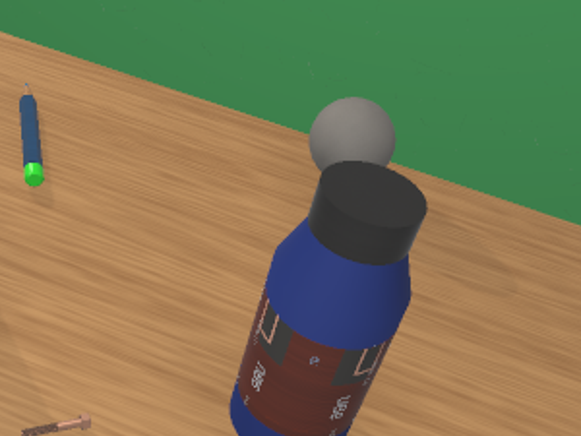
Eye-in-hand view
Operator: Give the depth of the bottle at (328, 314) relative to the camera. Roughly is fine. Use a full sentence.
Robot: The camera is separated from the bottle at (328, 314) by 207 mm.
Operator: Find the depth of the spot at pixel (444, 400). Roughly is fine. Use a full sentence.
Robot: The z-distance from the camera to the spot at pixel (444, 400) is 288 mm.
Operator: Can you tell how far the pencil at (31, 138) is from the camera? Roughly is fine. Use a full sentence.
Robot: Measured from the camera, the pencil at (31, 138) is 345 mm away.
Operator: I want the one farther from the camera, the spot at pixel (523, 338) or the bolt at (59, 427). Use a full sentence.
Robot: Of the spot at pixel (523, 338) and the bolt at (59, 427), the one farther from the camera is the spot at pixel (523, 338).
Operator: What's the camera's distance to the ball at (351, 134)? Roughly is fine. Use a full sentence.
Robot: From the viewpoint of this photo, the ball at (351, 134) is 363 mm away.
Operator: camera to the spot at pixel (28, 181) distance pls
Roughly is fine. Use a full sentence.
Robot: The range from the camera to the spot at pixel (28, 181) is 326 mm.
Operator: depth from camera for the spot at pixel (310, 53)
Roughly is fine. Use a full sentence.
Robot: Measured from the camera, the spot at pixel (310, 53) is 750 mm away.
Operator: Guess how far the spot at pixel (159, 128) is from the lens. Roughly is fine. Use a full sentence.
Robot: From where the picture was taken, the spot at pixel (159, 128) is about 392 mm away.
